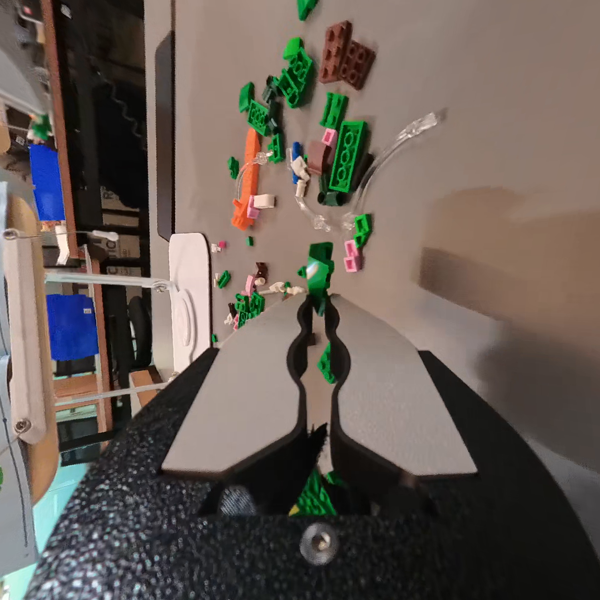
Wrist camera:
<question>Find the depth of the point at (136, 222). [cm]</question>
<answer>That's 383.1 centimeters.</answer>
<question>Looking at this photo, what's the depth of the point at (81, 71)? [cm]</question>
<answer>It's about 133.7 centimeters away.</answer>
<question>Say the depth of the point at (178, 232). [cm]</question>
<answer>It's 44.3 centimeters away.</answer>
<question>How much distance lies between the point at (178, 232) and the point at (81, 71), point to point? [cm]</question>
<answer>roughly 136.3 centimeters</answer>
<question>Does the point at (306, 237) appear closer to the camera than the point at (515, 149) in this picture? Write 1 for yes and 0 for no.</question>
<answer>0</answer>
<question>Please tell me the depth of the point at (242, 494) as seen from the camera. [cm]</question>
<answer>Its depth is about 5.7 centimeters.</answer>
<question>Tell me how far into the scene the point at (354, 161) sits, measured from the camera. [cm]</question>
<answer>It's 16.0 centimeters away.</answer>
